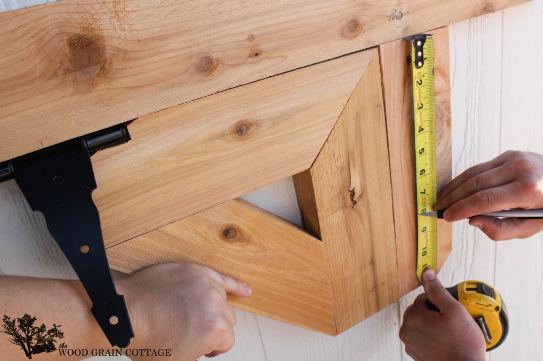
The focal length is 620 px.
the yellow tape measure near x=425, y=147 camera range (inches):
29.1
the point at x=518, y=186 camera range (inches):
28.3
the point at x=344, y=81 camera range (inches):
26.0
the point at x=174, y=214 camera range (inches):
24.4
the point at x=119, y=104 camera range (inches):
22.0
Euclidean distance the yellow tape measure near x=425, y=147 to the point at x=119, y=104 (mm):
368
